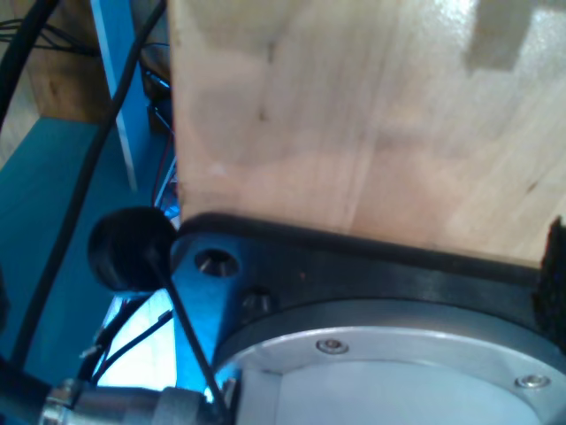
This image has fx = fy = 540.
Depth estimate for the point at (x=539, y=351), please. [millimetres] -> 136
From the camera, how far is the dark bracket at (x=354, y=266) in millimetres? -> 125
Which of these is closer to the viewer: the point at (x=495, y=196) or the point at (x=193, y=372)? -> point at (x=495, y=196)
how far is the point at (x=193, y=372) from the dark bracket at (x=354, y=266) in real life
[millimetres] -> 68
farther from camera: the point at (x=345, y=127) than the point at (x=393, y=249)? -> no
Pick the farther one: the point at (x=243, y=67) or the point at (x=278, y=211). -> point at (x=278, y=211)
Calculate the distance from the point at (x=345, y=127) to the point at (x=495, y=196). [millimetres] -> 35
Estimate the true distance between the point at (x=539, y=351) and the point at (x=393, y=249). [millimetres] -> 48
